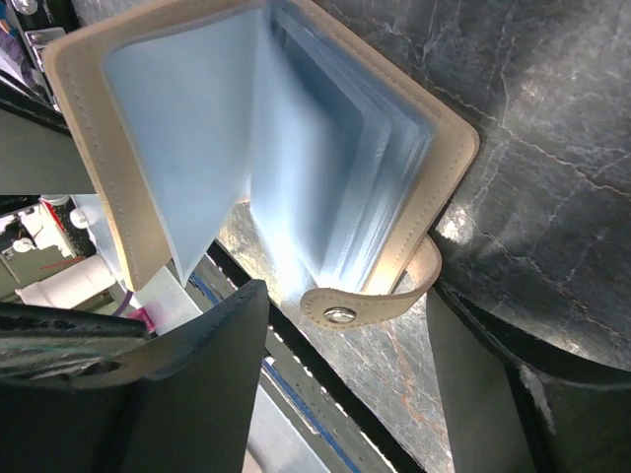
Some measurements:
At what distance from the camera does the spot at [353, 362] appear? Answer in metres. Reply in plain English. Roughly 0.232 m.
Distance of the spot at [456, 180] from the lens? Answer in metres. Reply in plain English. 0.117 m or so.
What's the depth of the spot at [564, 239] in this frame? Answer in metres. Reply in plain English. 0.102 m.
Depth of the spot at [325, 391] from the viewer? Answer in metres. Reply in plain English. Estimated at 0.285 m.
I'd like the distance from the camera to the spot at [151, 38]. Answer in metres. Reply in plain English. Roughly 0.114 m from the viewpoint.
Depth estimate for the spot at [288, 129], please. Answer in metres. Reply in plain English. Depth: 0.145 m.
